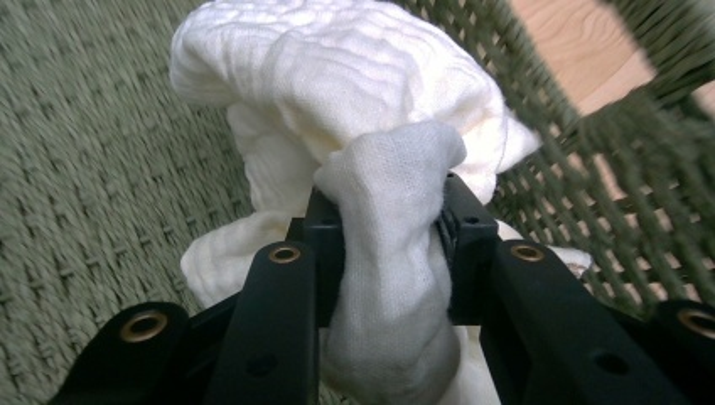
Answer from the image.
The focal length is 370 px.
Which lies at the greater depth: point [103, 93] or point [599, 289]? Point [103, 93]
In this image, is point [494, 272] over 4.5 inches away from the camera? No
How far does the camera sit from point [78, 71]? 6.6 inches
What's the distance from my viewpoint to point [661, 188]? 4.2 inches
